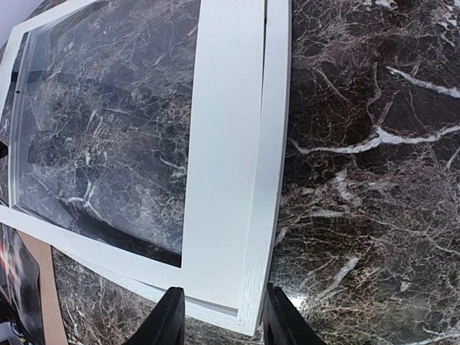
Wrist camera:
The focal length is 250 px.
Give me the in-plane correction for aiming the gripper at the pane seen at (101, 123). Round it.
Move 5 inches left and 1 inch up to align with the pane seen at (101, 123).
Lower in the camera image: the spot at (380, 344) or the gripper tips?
In the camera image, the spot at (380, 344) appears lower than the gripper tips.
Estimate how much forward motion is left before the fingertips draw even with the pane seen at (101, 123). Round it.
6 inches in the pointing direction.
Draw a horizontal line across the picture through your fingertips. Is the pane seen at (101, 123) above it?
Yes.
